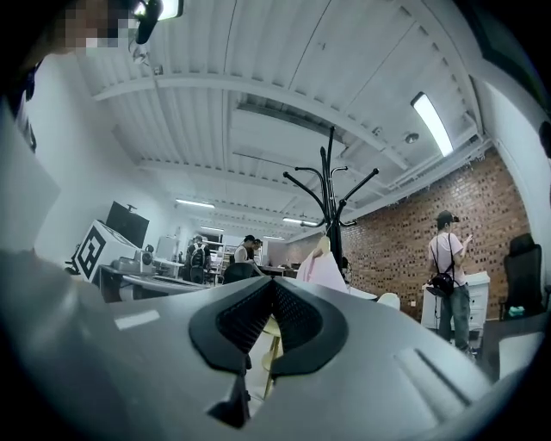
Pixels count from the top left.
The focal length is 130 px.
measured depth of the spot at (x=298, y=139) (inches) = 56
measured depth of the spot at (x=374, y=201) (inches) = 112
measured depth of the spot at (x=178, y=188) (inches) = 133
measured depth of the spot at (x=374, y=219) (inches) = 107
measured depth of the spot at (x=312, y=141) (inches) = 56
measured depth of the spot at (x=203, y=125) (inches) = 63
